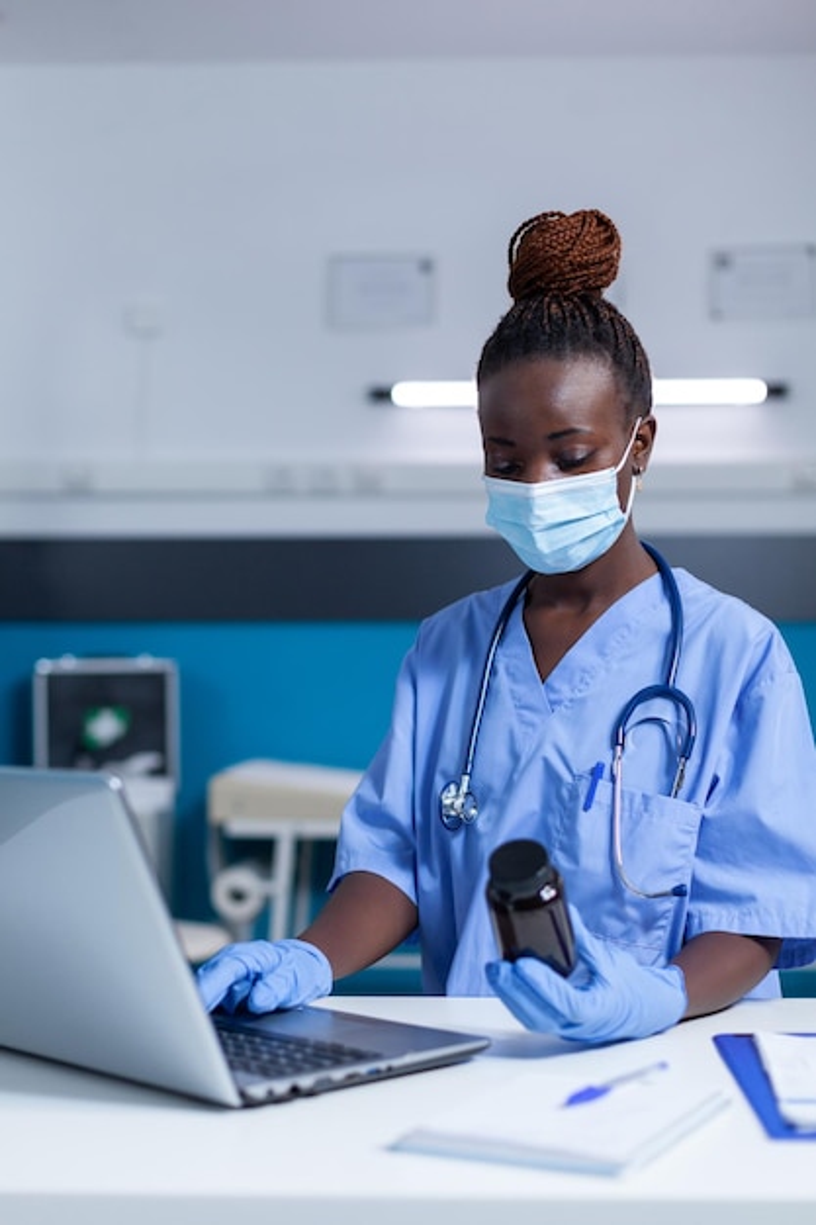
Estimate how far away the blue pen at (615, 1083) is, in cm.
90.9
